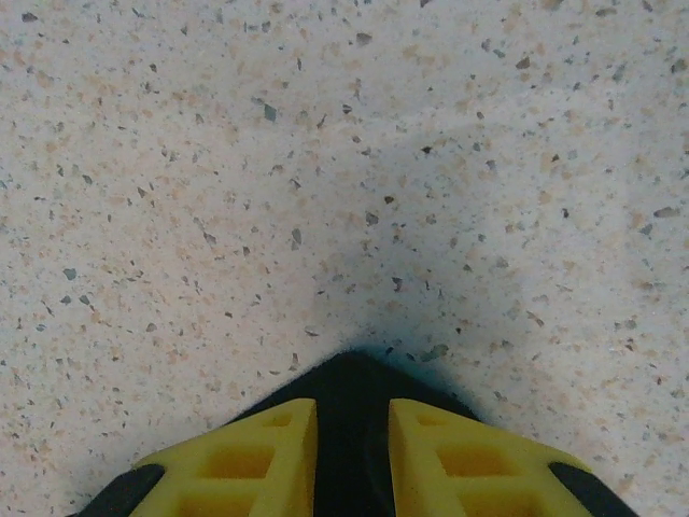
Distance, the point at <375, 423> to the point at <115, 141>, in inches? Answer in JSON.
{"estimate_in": 4.0}
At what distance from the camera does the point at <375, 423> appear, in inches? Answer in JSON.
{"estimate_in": 4.2}
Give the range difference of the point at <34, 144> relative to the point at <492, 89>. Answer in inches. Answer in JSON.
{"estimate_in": 1.0}
